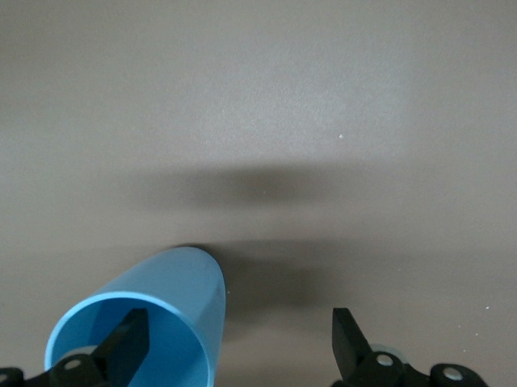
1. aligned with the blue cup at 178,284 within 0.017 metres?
No
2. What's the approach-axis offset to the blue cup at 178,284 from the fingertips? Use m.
0.010 metres
